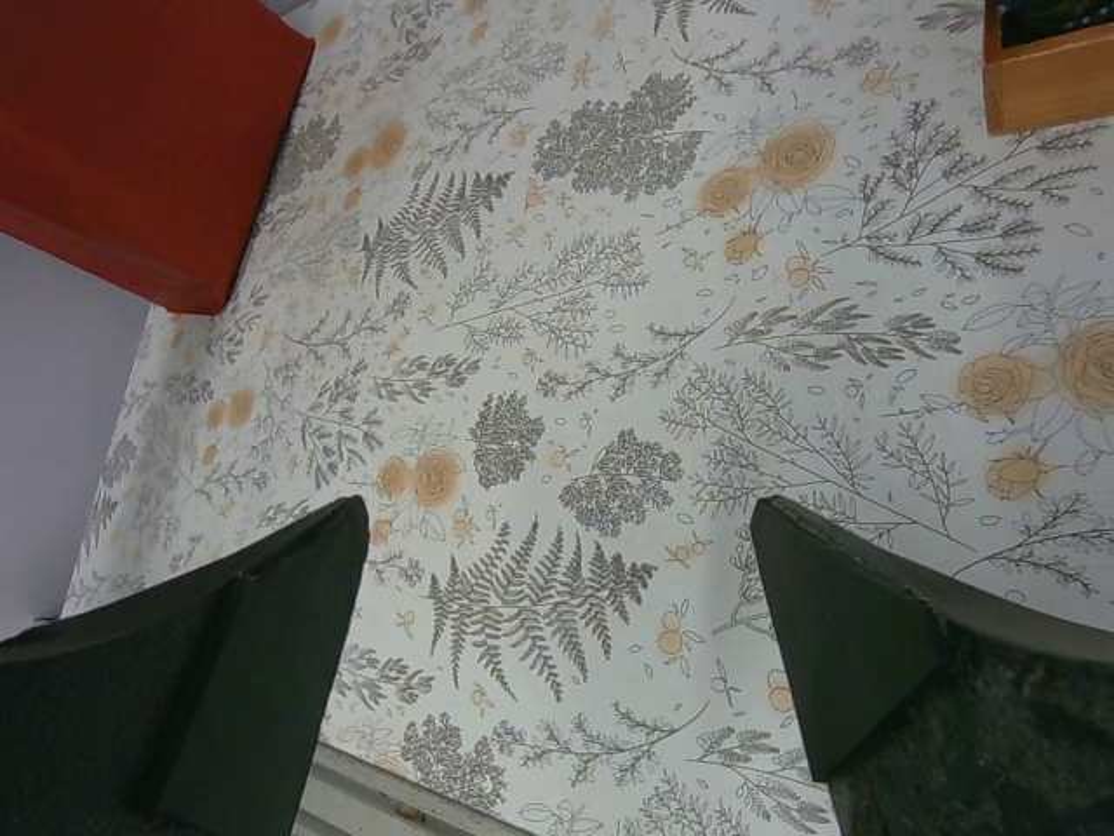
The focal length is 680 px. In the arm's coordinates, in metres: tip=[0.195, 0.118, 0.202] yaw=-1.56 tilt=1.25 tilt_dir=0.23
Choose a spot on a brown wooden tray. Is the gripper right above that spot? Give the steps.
Brown wooden tray: pixel (1046, 82)
Spot straight below the gripper: (809, 579)
Gap right in the image ≈ 0.125 m
Gap up in the image ≈ 0.189 m
Image right, in the arm's axes = (cos(yaw), sin(yaw)) = (cos(-1.56), sin(-1.56)) = (0.011, -1.000)
Image up, in the arm's axes = (-sin(yaw), cos(yaw)) = (1.000, 0.011)
Move = gap right × image right + gap up × image up = 0.125 × (0.011, -1.000) + 0.189 × (1.000, 0.011) = (0.190, -0.123) m
New position = tip + move = (0.195, 0.118) + (0.190, -0.123) = (0.385, -0.005) m
Distance to move = √(0.190² + (-0.123)²) = 0.226 m
Lined up (within 0.02 m)? 0.226 ≥ 0.02, so no
